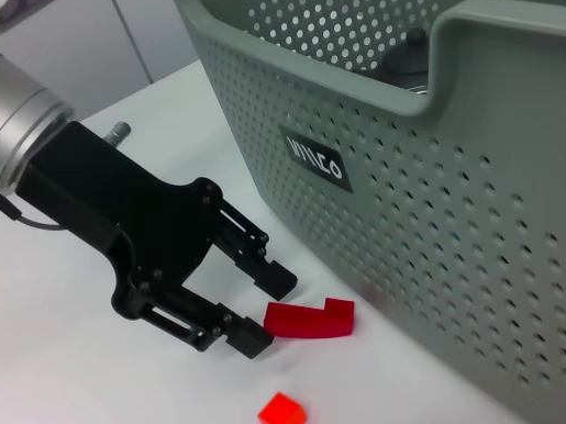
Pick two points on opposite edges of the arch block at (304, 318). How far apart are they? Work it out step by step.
Real size ≈ 4.8 cm
Edge pixels: (264, 318), (354, 318)
Apparent size = 354 - 264 = 90 px
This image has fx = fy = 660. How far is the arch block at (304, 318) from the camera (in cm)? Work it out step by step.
Depth = focal length × real size / apparent size = 660 × 4.8 / 90 = 35.2 cm
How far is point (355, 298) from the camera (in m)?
0.367
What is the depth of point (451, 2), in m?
0.522
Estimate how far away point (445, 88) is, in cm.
18.7
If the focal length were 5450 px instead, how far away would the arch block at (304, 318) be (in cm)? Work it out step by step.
Depth = focal length × real size / apparent size = 5450 × 4.8 / 90 = 290.7 cm
